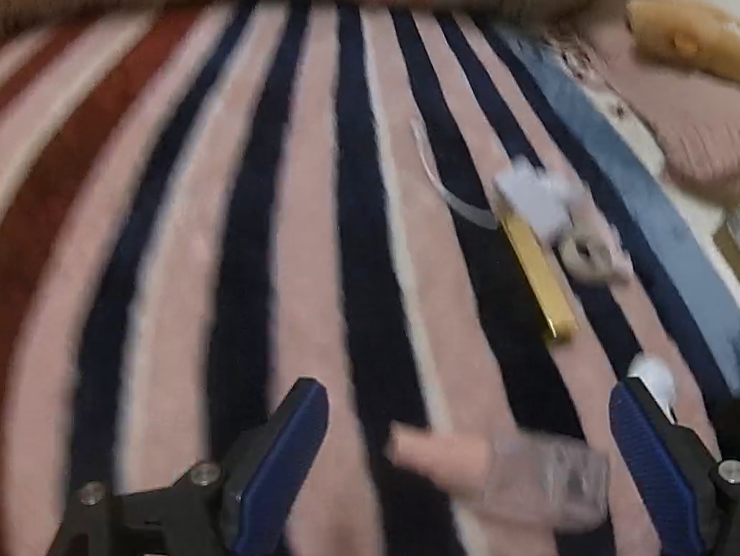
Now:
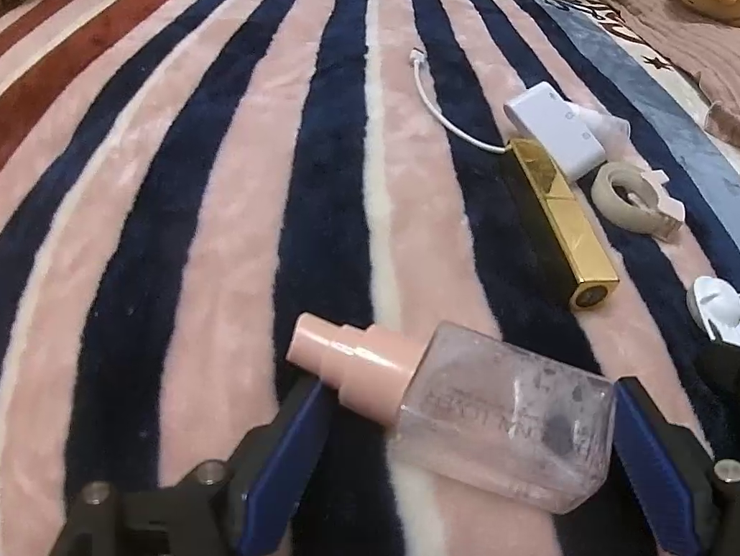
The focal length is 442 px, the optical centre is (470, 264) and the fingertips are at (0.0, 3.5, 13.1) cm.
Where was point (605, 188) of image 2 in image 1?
[570, 250]
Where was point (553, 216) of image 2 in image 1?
[530, 275]
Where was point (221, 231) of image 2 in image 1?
[297, 298]
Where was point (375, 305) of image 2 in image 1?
[415, 354]
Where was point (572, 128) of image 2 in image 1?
[546, 200]
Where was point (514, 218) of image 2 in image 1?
[503, 278]
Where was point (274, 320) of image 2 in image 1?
[352, 367]
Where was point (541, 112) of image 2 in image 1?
[522, 189]
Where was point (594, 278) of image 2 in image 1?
[560, 320]
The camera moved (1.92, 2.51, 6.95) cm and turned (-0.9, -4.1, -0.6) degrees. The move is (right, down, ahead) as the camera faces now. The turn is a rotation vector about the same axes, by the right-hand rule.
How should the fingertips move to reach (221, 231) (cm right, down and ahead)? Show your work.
Same point in image 1: (297, 298)
Lens distortion: too large to triangulate
Depth ≈ 14.1 cm
Right of the camera ≈ -9.0 cm
Down from the camera ≈ -1.2 cm
Offset = (right, down, depth) - fingertips = (-9.0, -1.2, 14.1) - (0.0, 3.5, 13.1) = (-9.0, -4.7, 1.0) cm
Between the fingers? no
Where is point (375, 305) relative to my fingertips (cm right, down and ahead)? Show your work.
Same point in image 1: (415, 354)
Lens distortion: small
With the camera's turn undone = (415, 354) rotated by (0.9, 4.1, 0.6) degrees = (446, 346)
Disparity in x = 446 - 375 = 71 px
Pixels from centre = 446 - 470 = -24 px
Depth = (focal length · move right - pixels from centre · move ahead) / disparity = (442 · 1.92 - (-24) · 6.95) / 71 = (848.64 - (-166.8)) / 71 = 1015.44 / 71 = 14.3 cm
Right of the camera = (x - centre x) · depth / focal length = (375 - 470) · 14.3 / 442 = -3.1 cm
Down from the camera = (y - centre y) · depth / focal length = (305 - 264) · 14.3 / 442 = 1.3 cm
Offset = (right, down, depth) - fingertips = (-3.1, 1.3, 14.3) - (0.0, 3.5, 13.1) = (-3.1, -2.2, 1.2) cm
Between the fingers? no
